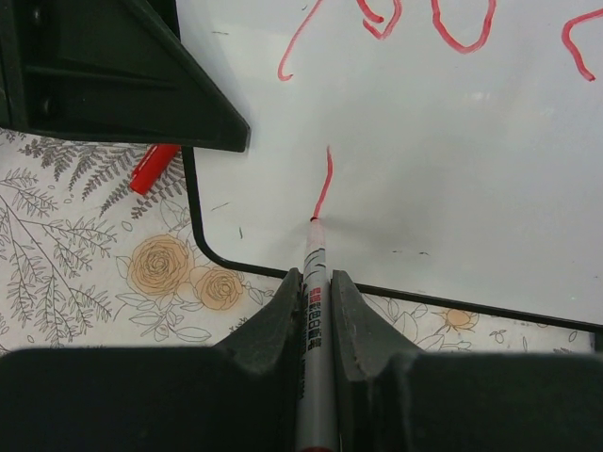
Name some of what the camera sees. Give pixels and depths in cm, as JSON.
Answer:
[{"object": "marker", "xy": [315, 248], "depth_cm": 16.9}, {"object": "red cap", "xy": [154, 167], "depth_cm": 27.1}]

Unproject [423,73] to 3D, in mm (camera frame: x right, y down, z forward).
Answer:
(49, -61, 161)

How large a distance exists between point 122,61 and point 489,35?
0.137 m

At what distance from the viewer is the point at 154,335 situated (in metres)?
0.242

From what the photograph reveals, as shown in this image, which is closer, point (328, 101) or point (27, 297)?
point (328, 101)

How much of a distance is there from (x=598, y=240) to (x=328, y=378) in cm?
16.0

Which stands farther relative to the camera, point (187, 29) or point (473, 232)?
point (473, 232)

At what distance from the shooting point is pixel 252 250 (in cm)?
21.9

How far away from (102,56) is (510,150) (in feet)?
0.546

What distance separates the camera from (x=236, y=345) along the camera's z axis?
0.264ft

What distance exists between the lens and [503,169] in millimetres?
175

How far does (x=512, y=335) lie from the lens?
0.749 feet

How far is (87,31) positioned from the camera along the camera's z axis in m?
0.147

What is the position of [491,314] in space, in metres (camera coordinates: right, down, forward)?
(0.108, 0.050, 0.224)

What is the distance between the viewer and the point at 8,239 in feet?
0.880

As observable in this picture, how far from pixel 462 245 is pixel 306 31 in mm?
124

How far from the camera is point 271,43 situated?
6.31 inches

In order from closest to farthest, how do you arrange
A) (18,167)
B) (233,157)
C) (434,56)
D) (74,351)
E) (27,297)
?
(74,351) < (434,56) < (233,157) < (27,297) < (18,167)
